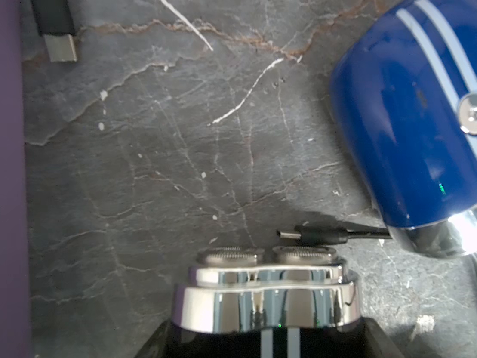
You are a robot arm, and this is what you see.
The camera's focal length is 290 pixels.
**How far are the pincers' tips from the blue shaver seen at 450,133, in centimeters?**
8.1

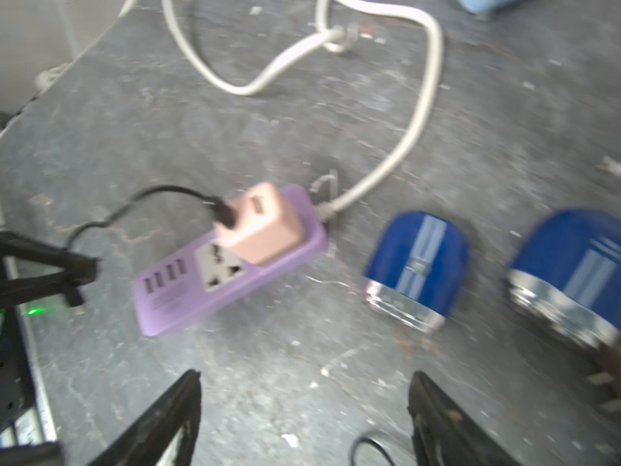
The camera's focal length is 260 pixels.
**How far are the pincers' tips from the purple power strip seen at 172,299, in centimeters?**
14.7

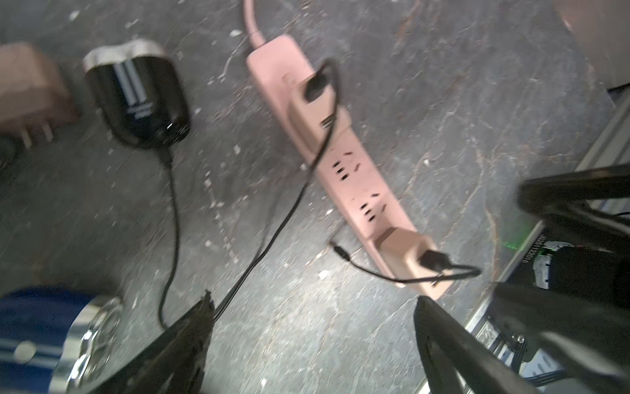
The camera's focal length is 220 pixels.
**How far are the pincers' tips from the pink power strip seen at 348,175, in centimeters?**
11.5

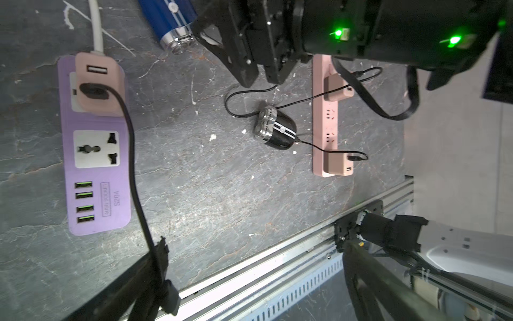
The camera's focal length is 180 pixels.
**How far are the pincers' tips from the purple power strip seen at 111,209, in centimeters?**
17.1

